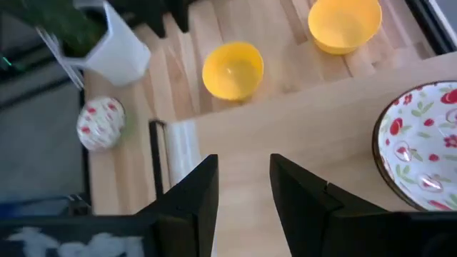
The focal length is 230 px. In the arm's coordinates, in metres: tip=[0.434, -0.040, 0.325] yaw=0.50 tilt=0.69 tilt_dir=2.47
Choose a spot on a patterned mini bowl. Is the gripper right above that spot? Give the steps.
Patterned mini bowl: pixel (415, 134)
Where the gripper would land: (289, 185)
Gap right in the image ≈ 0.129 m
Gap up in the image ≈ 0.041 m
Image right, in the arm's axes = (cos(yaw), sin(yaw)) = (cos(0.50), sin(0.50)) = (0.878, 0.479)
Image up, in the arm's axes = (-sin(yaw), cos(yaw)) = (-0.479, 0.878)
Move = gap right * image right + gap up * image up = 0.129 * (0.878, 0.479) + 0.041 * (-0.479, 0.878) = (0.094, 0.098) m
Target = tip + move = (0.434, -0.040) + (0.094, 0.098) = (0.528, 0.058) m
Length of the move = sqrt(0.094^2 + 0.098^2) = 0.136 m
Lined up (within 0.02 m)? 0.136 >= 0.02, so no
